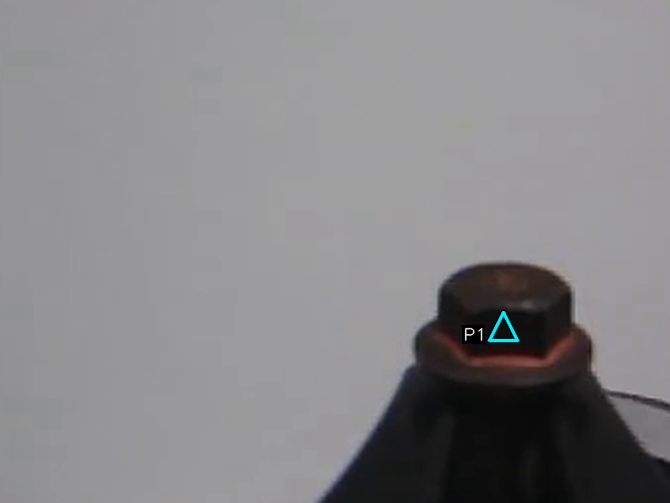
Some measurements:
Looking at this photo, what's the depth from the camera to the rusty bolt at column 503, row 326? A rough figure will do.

It's about 0.10 m away.

